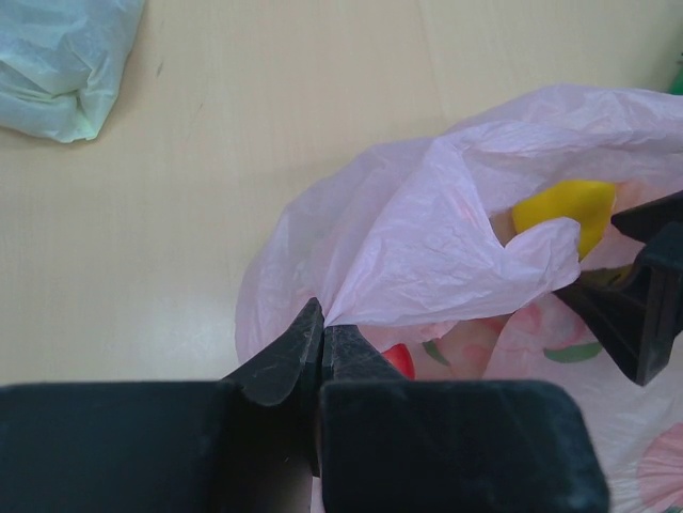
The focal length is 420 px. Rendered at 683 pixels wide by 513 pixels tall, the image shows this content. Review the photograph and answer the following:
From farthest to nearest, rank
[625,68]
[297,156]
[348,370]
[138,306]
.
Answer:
1. [625,68]
2. [297,156]
3. [138,306]
4. [348,370]

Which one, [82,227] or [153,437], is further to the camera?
[82,227]

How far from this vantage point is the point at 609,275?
20.8 cm

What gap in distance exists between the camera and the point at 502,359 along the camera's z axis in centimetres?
28.8

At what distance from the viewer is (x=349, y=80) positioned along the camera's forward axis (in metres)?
0.38

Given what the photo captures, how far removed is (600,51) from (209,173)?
394 mm

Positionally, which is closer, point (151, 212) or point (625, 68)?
point (151, 212)

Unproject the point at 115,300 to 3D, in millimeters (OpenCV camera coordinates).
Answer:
(-180, 30, 326)

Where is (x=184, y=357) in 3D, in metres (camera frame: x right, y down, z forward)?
(-0.123, 0.073, 0.319)

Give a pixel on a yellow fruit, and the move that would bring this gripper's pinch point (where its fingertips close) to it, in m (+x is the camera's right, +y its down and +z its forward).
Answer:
(565, 206), offset (0.161, -0.055, 0.142)

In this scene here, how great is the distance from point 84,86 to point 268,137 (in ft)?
0.49

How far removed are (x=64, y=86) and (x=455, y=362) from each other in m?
0.37

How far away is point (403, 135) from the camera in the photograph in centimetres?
37.3

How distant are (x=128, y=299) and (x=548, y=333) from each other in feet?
1.01

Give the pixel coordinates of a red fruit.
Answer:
[397, 361]

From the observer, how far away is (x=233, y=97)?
37.1 centimetres

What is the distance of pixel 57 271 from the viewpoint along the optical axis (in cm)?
32.8

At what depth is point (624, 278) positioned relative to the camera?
0.628 feet

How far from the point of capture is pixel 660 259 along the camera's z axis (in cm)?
15.0
